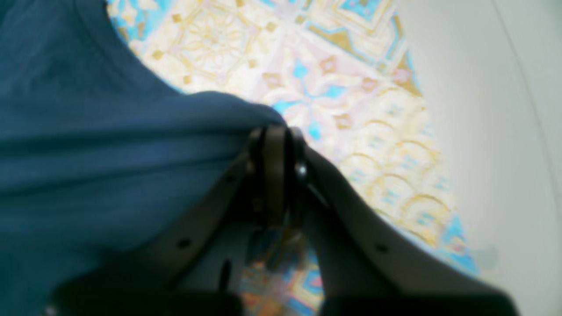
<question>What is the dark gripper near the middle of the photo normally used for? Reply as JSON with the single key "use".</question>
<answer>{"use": "grasping and holding objects"}</answer>
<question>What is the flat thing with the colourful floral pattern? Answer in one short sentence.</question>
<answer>It looks like a patterned cloth, perhaps a table cloth.</answer>
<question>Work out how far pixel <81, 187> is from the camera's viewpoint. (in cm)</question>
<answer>15.8 centimetres</answer>
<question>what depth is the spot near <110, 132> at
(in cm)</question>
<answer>15.7 centimetres</answer>
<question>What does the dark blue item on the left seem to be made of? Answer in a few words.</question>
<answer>Soft woven or knitted fabric</answer>
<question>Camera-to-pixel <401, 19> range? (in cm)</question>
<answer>18.5 centimetres</answer>
